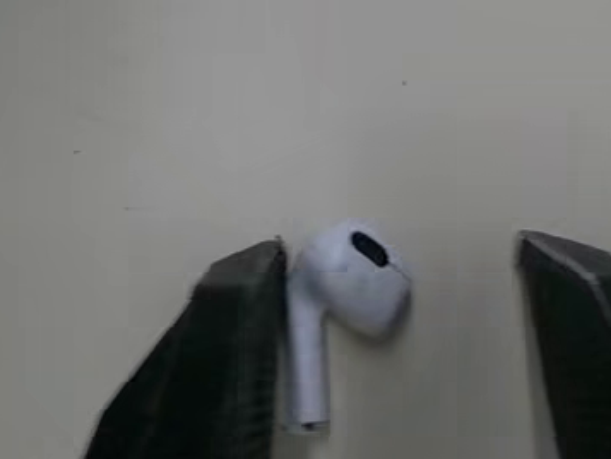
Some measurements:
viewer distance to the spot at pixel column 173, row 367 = 7.5 cm.
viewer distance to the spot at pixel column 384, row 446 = 9.8 cm.
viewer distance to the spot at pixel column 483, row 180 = 10.6 cm.
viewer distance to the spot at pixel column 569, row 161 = 10.6 cm.
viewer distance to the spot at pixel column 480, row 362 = 10.0 cm.
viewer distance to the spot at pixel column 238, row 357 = 7.6 cm.
